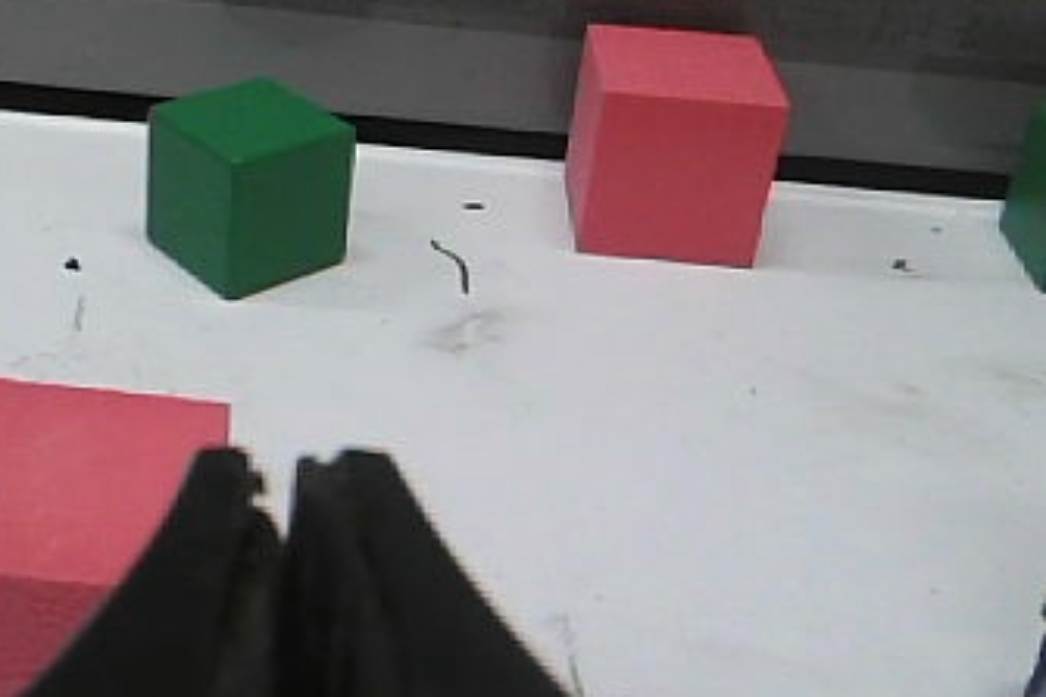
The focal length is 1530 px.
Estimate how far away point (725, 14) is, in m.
0.55
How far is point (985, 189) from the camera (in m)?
0.58
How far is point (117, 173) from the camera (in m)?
0.55
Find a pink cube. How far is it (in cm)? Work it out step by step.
Pixel: (675, 132)
Edge pixels: (666, 257), (687, 32)
Size in the image = √((687 − 666)² + (257 − 32)²) = 226 px
Physical size ≈ 7.8 cm
Depth = focal length × physical size / size in the image = 1530 × 7.8 / 226 = 52.8 cm
